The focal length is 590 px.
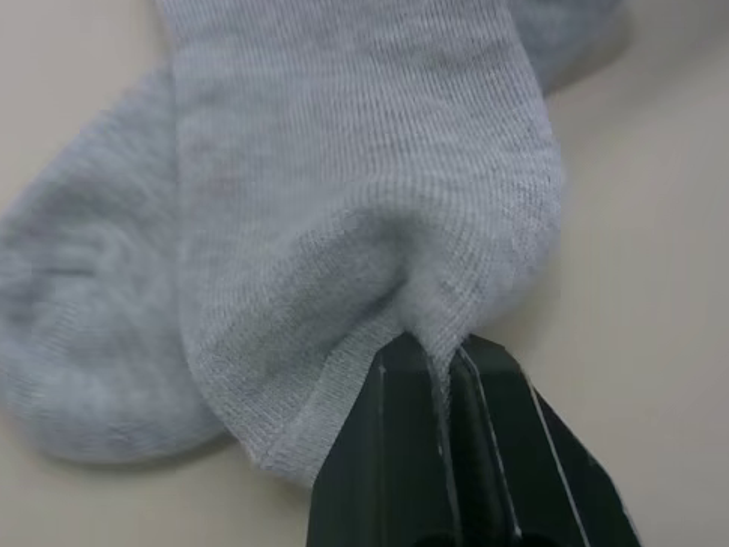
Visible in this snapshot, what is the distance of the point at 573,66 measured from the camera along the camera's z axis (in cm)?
12.4

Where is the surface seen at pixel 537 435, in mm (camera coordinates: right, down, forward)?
(20, 18, 66)

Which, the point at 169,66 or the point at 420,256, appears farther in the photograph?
the point at 169,66

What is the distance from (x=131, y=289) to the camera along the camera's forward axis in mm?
112

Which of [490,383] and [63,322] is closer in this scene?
[490,383]

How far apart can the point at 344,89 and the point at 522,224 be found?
0.046 metres

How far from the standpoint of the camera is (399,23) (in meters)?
0.119

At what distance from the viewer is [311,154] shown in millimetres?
113

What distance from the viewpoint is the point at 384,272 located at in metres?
0.097

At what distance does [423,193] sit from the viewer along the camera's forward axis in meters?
0.096

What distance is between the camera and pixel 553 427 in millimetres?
67

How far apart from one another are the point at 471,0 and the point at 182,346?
8.5 cm

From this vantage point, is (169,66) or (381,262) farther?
(169,66)

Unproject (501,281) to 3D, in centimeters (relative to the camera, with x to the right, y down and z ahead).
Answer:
(2.1, 0.1, 9.0)

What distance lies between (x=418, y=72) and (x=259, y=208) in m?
0.040

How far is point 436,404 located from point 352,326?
2.9 centimetres

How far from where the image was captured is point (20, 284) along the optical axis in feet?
0.378

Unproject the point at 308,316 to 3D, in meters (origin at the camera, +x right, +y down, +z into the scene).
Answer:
(-0.009, 0.007, 0.096)

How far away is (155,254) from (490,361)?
0.070 meters

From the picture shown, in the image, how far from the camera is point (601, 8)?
12.5 centimetres

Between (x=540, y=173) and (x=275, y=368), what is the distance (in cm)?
5.6
